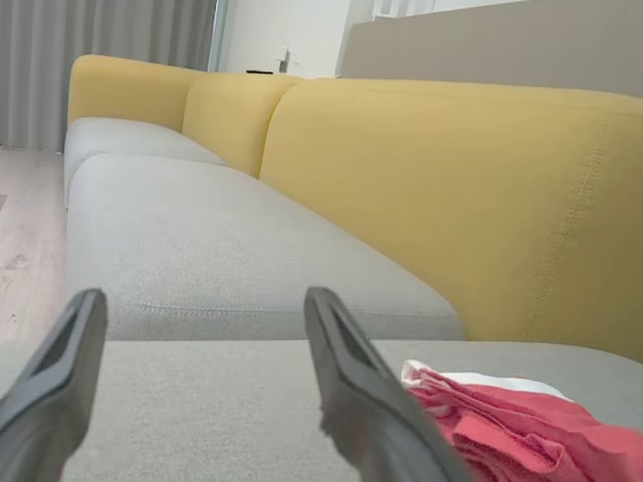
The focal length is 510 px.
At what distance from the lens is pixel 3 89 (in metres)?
2.943

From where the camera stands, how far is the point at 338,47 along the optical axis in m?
1.948

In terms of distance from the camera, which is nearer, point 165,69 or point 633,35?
point 633,35

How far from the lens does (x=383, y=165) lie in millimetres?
1120

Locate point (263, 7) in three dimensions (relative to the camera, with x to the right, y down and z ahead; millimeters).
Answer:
(-296, -1196, 2638)

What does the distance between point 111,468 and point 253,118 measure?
1603 millimetres

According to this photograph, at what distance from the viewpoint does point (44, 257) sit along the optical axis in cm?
143.4

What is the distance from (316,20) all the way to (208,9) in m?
1.662

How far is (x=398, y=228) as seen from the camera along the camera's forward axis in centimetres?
104.5

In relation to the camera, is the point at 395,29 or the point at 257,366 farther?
the point at 395,29

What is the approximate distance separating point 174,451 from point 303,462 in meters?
0.078

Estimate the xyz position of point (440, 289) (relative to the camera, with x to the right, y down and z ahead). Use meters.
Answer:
(0.195, 0.084, 0.925)

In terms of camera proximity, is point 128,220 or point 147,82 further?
point 147,82

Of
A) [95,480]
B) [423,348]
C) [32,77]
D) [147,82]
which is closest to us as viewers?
[95,480]

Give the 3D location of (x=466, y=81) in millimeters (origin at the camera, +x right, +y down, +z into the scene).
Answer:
(353, -402, 1405)

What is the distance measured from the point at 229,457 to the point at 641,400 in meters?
0.434

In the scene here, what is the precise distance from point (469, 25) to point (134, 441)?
139.3 cm

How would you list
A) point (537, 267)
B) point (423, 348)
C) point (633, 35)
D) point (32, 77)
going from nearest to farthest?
point (423, 348) < point (537, 267) < point (633, 35) < point (32, 77)

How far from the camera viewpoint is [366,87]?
130.2 cm

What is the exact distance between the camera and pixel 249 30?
110.81 inches

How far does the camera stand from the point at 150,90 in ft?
8.494

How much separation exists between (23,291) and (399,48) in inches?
51.92

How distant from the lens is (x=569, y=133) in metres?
0.795
